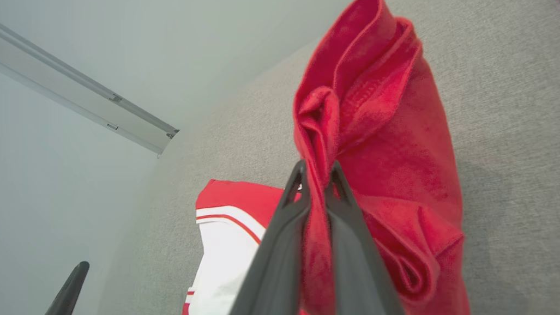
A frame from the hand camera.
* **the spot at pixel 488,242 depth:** 15.5cm.
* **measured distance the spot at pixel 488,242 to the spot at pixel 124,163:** 119.1cm.
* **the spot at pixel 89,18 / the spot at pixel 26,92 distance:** 38.5cm.
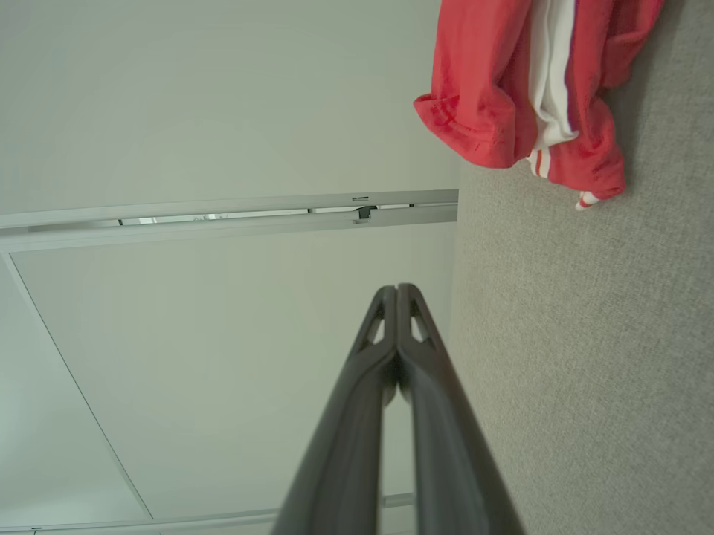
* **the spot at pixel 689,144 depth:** 13.2cm.
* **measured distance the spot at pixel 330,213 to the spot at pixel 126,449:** 88.3cm.
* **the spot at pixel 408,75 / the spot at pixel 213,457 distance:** 111.0cm.
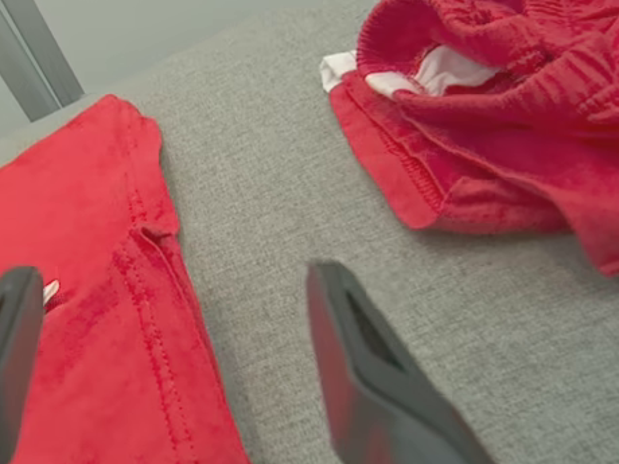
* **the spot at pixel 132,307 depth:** 20.7cm.
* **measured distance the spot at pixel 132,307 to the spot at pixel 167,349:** 2.1cm.
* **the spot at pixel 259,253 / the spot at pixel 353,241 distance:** 3.3cm.
